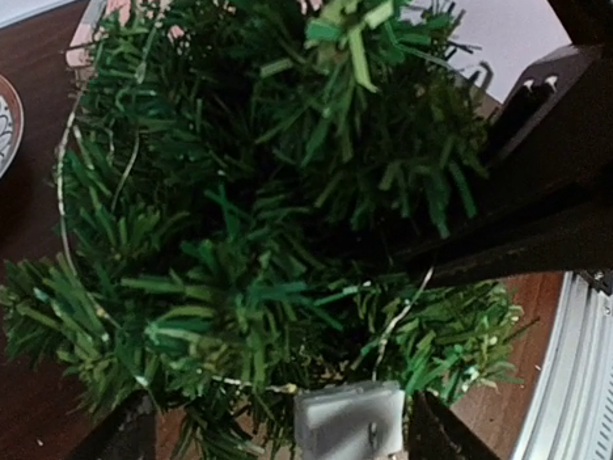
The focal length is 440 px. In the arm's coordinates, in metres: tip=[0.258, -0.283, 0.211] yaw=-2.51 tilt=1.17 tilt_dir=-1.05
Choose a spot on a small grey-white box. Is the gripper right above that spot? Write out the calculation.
Small grey-white box: pixel (351, 425)
Where the gripper would land: (284, 416)
Error right in the picture ≈ 0.015 m
Error up in the picture ≈ -0.003 m
Picture right, in the arm's axes = (cos(yaw), sin(yaw)) = (cos(-2.51), sin(-2.51)) = (-0.807, -0.590)
Picture up, in the arm's axes = (-sin(yaw), cos(yaw)) = (0.590, -0.807)
Move = error right × picture right + error up × picture up = 0.015 × (-0.807, -0.590) + (-0.003) × (0.590, -0.807) = (-0.014, -0.006) m
New position = tip + move = (0.258, -0.283) + (-0.014, -0.006) = (0.244, -0.289) m
Length of the move = √((-0.014)² + (-0.006)²) = 0.015 m
Lined up (within 0.02 m)? 0.015 < 0.02, so yes
